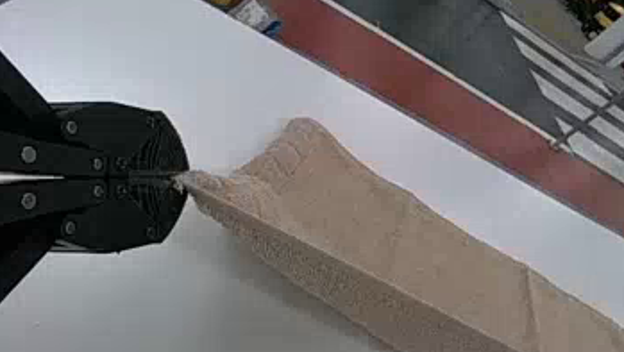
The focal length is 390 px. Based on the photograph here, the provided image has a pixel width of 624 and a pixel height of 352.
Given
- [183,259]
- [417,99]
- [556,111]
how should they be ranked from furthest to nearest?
[556,111] > [417,99] > [183,259]

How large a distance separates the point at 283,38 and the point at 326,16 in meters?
0.62

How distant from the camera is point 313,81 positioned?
0.56 meters

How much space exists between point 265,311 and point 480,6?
242.82 inches

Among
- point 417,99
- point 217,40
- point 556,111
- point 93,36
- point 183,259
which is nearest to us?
point 183,259

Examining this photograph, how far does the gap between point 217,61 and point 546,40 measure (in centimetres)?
710.3

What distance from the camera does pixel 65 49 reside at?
0.38 meters

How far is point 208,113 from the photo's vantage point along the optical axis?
43.0cm

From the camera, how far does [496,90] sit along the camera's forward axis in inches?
137.81

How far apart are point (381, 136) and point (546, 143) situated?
10.914 feet

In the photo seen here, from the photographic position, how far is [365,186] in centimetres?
47.3

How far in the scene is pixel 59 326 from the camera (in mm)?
264

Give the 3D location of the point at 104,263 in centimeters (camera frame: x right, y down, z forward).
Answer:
(-16.0, 6.8, 30.0)

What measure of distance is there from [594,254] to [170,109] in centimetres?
70.1

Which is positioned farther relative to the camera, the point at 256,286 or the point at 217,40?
the point at 217,40

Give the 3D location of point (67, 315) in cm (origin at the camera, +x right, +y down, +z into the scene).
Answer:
(-17.1, 9.7, 27.0)

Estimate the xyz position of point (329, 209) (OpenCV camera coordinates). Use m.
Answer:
(0.020, 0.038, 0.435)

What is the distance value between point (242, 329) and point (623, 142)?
5.69 m

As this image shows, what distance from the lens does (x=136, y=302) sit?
0.29 meters

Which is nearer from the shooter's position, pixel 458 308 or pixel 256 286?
pixel 256 286

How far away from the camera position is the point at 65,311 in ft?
0.89

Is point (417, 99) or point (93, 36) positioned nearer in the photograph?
point (93, 36)

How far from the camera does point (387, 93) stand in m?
2.43
